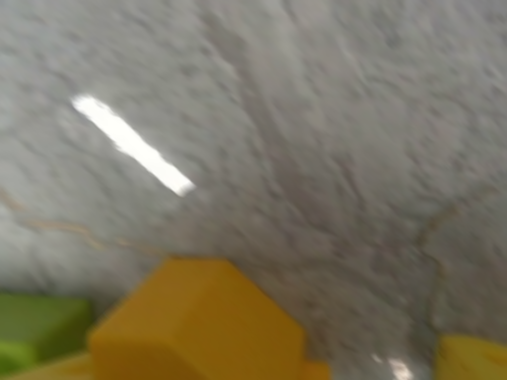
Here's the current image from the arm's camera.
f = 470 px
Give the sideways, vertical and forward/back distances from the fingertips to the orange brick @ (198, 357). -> left 0.014 m; up 0.017 m; back 0.016 m
